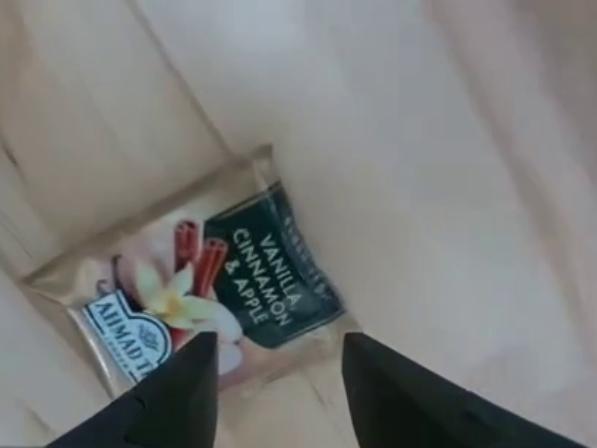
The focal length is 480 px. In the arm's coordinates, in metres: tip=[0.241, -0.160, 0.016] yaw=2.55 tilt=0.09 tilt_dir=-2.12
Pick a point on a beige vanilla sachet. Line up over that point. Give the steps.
Beige vanilla sachet: pixel (204, 286)
Spot straight below the gripper: (271, 303)
Gap right in the picture ≈ -0.019 m
Gap up in the picture ≈ 0.005 m
Picture right, in the arm's axes = (cos(yaw), sin(yaw)) = (cos(2.55), sin(2.55)) = (-0.830, 0.558)
Picture up, in the arm's axes = (-sin(yaw), cos(yaw)) = (-0.558, -0.830)
Move = gap right × picture right + gap up × picture up = -0.019 × (-0.830, 0.558) + 0.005 × (-0.558, -0.830) = (0.013, -0.015) m
Target = tip + move = (0.241, -0.160) + (0.013, -0.015) = (0.254, -0.175) m
Distance to move = √(0.013² + (-0.015)²) = 0.01985 m
Lined up before the move (within 0.02 m)? 0.01985 < 0.02, so yes
